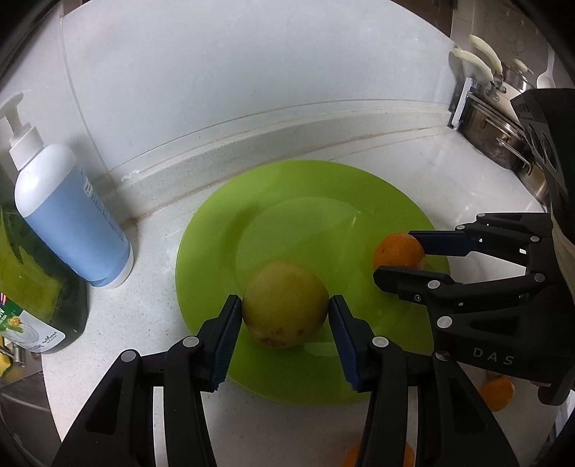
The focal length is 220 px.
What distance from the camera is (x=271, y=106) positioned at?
8.39 inches

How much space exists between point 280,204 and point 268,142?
3.40 inches

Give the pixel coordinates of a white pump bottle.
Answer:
(72, 212)

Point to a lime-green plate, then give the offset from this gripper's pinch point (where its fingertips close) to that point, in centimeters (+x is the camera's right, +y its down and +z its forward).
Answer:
(288, 201), offset (0.4, -7.5, 7.5)

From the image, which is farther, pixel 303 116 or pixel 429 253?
pixel 303 116

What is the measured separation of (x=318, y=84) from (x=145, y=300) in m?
0.295

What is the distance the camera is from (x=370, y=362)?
0.223 ft

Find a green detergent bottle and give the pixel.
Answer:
(32, 287)

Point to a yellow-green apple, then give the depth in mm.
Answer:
(286, 305), 102 mm

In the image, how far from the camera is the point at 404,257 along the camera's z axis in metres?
0.133

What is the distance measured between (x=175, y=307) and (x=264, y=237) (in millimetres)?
92

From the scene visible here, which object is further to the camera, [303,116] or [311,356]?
[303,116]

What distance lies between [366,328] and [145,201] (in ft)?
0.758

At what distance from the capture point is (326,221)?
7.59 inches

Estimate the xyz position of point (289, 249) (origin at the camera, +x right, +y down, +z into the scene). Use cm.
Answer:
(0.4, 0.5, 17.5)

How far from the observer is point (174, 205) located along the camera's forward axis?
0.710 feet

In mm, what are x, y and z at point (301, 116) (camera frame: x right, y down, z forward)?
(21, -156, 236)

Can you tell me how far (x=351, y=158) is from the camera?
0.874 feet

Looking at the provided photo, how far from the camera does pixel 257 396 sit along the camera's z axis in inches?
4.57

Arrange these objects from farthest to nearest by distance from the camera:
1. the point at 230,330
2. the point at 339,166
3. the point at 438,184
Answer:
1. the point at 438,184
2. the point at 339,166
3. the point at 230,330

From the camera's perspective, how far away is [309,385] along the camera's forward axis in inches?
4.22
